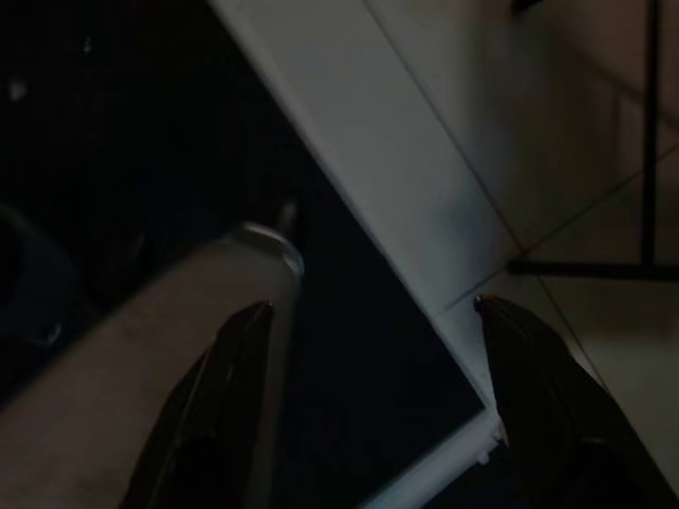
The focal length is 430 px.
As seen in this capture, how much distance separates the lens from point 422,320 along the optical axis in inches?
27.10

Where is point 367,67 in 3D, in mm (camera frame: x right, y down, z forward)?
(42, -277, 649)

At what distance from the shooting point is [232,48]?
634 mm

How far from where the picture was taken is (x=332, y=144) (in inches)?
25.65

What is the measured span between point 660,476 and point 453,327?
25.76 inches

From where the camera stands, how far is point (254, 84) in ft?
2.099

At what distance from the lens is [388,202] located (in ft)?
2.211

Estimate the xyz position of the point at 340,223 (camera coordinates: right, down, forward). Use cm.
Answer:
(0.0, -4.0, 65.0)

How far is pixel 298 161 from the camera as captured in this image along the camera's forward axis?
650 millimetres

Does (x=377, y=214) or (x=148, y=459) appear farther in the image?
(x=377, y=214)

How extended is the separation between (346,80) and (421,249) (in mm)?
287

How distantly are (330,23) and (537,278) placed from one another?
0.515 metres

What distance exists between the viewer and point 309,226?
65.3 centimetres

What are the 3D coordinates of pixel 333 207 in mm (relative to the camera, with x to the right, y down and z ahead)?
(-9, -65, 656)

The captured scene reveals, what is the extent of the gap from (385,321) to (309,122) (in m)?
0.327

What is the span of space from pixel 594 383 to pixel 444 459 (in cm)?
69.1

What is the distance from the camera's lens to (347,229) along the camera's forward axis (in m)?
0.650

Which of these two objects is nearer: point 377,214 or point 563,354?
point 563,354

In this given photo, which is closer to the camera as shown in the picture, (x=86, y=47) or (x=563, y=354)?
(x=563, y=354)

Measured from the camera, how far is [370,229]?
2.180ft

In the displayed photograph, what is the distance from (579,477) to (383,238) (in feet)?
2.009
